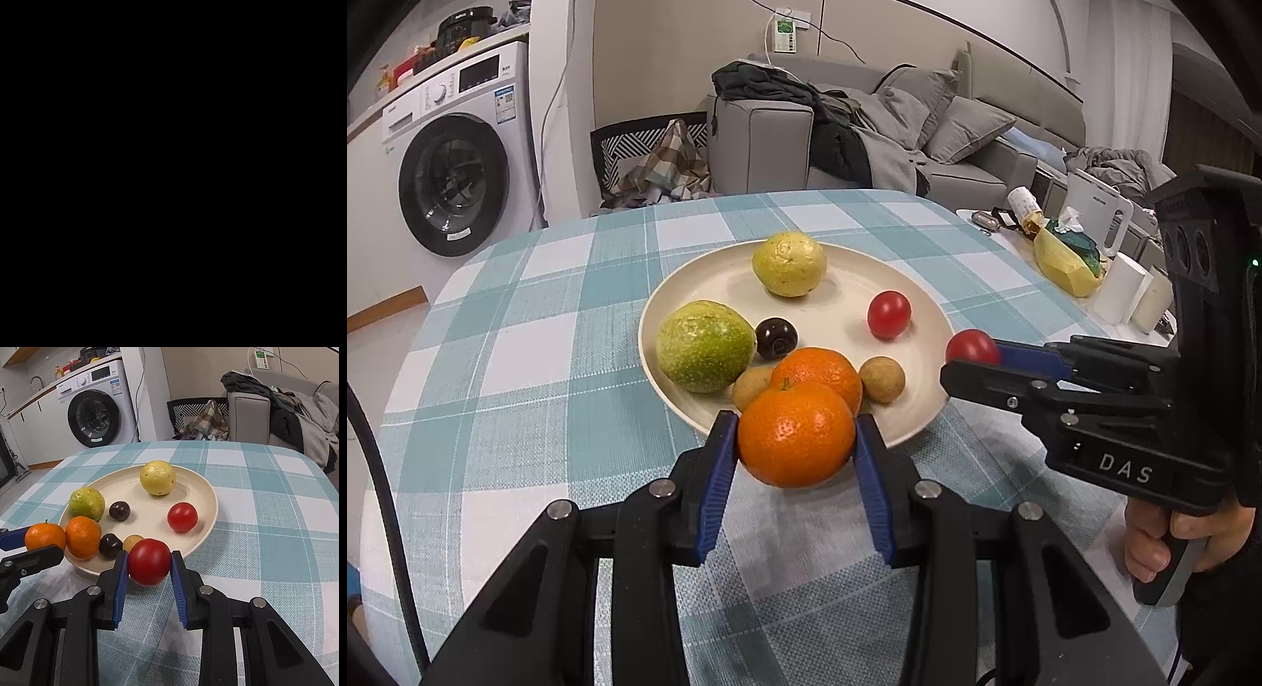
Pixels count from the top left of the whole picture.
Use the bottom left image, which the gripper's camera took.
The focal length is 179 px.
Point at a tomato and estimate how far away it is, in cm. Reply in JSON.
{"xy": [149, 562], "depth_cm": 10.5}
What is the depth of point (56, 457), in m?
1.694
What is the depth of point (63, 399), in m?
1.091
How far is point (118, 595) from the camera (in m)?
0.079
